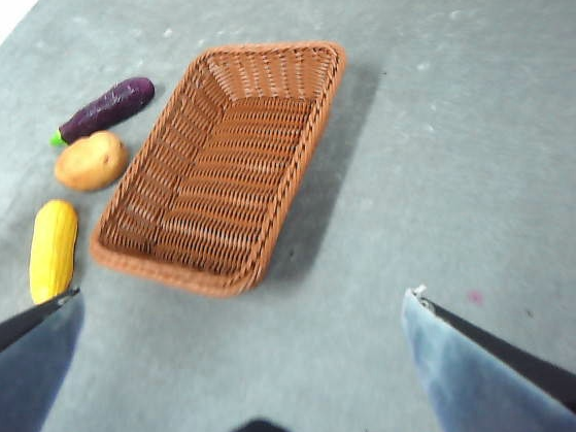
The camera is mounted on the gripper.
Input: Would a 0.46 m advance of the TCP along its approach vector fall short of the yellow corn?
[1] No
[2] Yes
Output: 1
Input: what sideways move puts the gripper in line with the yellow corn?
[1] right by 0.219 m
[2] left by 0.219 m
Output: 2
